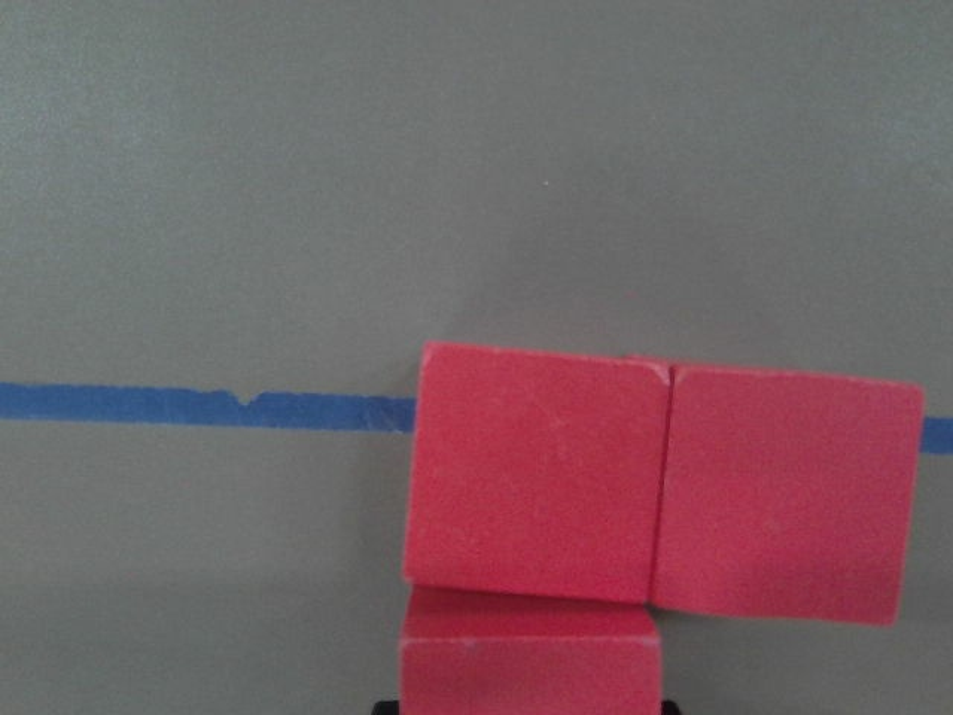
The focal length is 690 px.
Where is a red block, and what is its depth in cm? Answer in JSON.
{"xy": [538, 469], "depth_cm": 14.1}
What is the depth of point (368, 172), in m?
0.187
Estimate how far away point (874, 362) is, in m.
0.191
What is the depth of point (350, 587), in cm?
19.1
